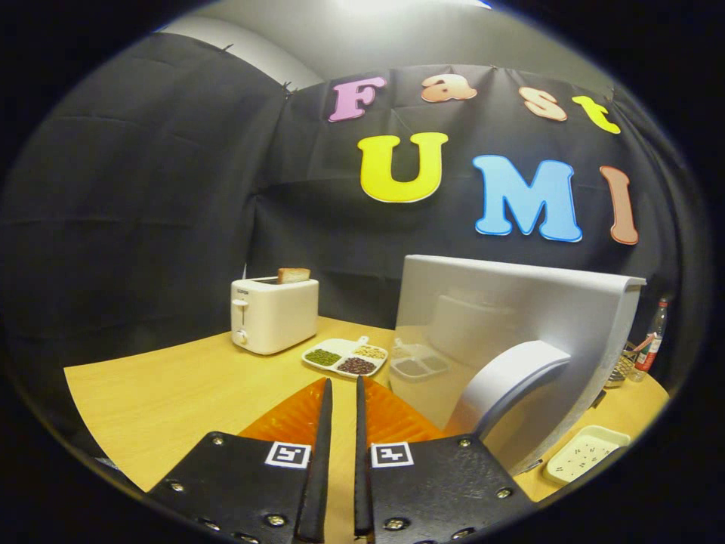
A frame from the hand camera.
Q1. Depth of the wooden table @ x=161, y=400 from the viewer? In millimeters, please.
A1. 222 mm.

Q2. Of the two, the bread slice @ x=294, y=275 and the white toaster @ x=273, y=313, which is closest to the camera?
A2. The white toaster.

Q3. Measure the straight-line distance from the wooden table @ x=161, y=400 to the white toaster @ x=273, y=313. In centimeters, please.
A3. 30.7 cm.

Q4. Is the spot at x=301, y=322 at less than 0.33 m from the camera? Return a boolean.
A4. False

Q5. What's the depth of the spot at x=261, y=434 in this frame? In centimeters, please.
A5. 7.2 cm.

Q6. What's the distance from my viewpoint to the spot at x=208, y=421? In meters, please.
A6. 0.220 m.

